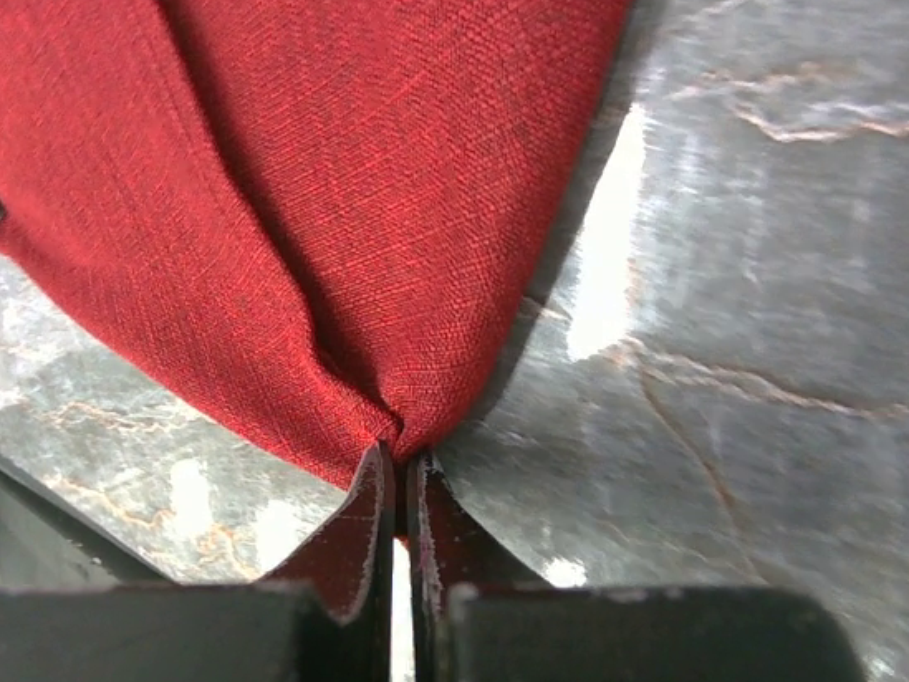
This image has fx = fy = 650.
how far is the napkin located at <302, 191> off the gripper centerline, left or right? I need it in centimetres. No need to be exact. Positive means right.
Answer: -2
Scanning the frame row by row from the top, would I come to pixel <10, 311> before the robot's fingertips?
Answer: yes
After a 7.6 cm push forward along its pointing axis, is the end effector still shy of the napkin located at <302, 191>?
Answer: no
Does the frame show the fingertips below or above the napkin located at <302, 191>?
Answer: below
